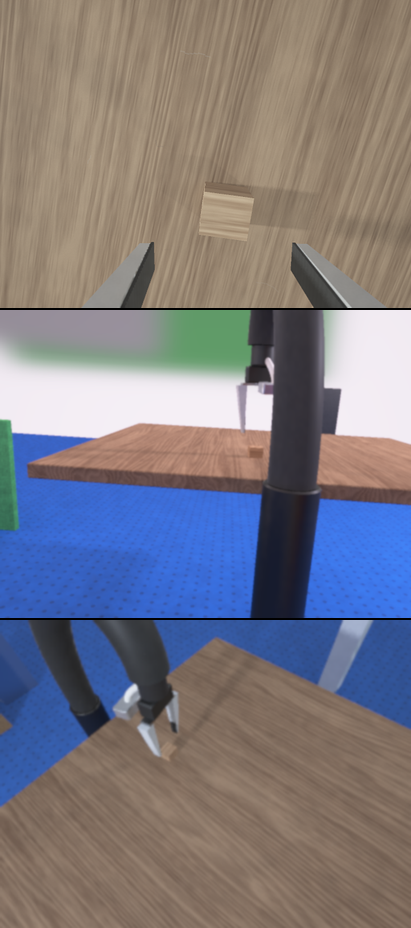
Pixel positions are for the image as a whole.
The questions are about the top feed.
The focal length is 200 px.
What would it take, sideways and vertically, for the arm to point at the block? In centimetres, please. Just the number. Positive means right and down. [0.5, -0.9]
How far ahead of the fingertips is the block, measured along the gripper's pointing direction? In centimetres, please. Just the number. 3.3
